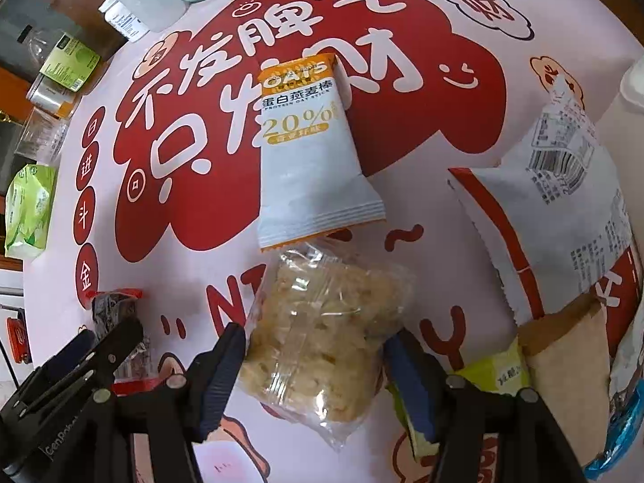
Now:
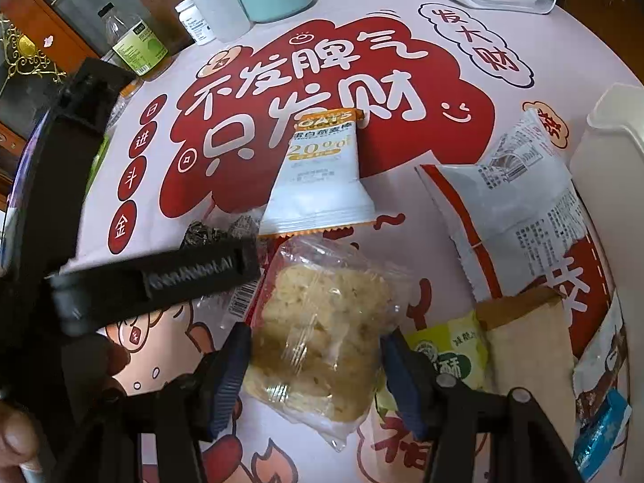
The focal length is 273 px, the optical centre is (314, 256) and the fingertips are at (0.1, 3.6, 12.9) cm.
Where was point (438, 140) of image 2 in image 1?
[446, 116]
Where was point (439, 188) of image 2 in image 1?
[477, 201]
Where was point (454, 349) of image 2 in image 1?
[498, 389]
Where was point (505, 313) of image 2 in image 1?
[546, 333]
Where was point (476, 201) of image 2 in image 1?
[526, 218]
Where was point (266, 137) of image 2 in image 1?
[223, 139]
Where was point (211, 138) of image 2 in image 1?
[157, 152]
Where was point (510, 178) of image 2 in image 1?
[571, 188]
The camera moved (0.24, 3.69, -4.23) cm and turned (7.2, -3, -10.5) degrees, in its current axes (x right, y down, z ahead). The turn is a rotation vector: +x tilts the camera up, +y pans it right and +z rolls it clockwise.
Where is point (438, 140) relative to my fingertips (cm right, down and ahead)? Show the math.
Same point in image 1: (446, 116)
Lens distortion: too large to triangulate
Depth ≈ 17.3 cm
Right of the camera ≈ 9.1 cm
Down from the camera ≈ -8.5 cm
Offset = (right, down, depth) - fingertips = (9.1, -8.5, 17.3) - (0.1, 3.6, 12.9) = (9.0, -12.1, 4.4) cm
Between the fingers? no
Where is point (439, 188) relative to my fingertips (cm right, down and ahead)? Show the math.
Same point in image 1: (477, 201)
Lens distortion: significant, but it mostly cancels in the depth
Without the rotation = (477, 201) rotated by (-7.2, 3, 10.5) degrees = (500, 267)
Parallax in y = 267 - 188 = 79 px
Pixels from centre = 267 - 256 = 11 px
Depth = (focal length · move down - pixels from centre · move ahead) / parallax = (273 · 3.69 - 11 · (-4.23)) / 79 = (1007.37 - (-46.53)) / 79 = 1053.9 / 79 = 13.3 cm
Right of the camera ≈ 6.7 cm
Down from the camera ≈ -3.7 cm
Offset = (right, down, depth) - fingertips = (6.7, -3.7, 13.3) - (0.1, 3.6, 12.9) = (6.6, -7.3, 0.4) cm
Between the fingers? no
